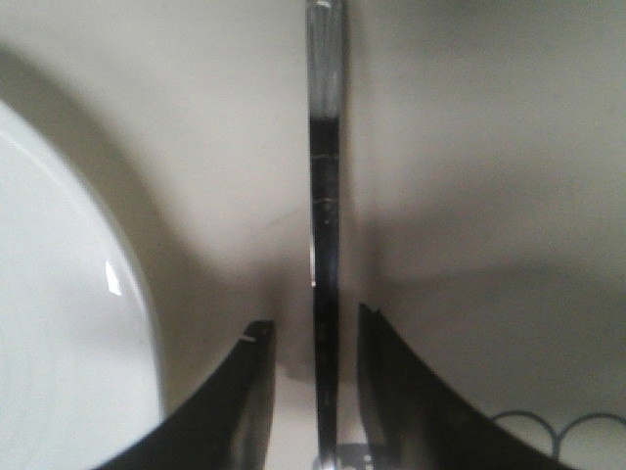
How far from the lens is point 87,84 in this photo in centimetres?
12.4

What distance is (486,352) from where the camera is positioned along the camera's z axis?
0.13 meters

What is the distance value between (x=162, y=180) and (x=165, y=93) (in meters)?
0.02

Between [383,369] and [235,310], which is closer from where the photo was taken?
[383,369]

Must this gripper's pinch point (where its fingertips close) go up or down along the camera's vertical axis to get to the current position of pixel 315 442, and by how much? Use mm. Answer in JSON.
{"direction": "down", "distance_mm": 30}

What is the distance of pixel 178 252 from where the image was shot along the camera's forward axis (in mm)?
130

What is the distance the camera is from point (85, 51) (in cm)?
12.3

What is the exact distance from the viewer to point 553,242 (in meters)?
0.12

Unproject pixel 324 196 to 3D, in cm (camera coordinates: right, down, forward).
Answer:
(0.4, -0.7, 12.5)

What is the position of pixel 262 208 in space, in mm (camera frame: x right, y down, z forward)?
(-12, -4, 127)

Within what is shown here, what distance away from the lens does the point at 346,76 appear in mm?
122

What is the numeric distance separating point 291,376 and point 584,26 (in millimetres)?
115

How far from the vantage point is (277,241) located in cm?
12.8

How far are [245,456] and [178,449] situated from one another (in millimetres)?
21

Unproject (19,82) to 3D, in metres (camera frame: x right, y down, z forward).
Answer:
(-0.075, -0.037, 0.126)

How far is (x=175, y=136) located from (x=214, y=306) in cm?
4.7

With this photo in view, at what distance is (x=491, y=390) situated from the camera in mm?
131

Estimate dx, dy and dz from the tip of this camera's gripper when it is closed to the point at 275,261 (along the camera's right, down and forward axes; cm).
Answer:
(-1.2, -2.2, 1.3)

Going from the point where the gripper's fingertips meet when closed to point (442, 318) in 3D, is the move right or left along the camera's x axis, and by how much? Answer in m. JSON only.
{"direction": "right", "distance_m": 0.033}

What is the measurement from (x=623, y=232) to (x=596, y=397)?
0.146ft

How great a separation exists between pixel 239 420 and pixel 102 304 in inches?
2.75

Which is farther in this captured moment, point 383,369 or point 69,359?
point 69,359

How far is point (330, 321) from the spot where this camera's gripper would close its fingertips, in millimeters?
15

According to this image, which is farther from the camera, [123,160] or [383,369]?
[123,160]

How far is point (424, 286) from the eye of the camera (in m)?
0.13
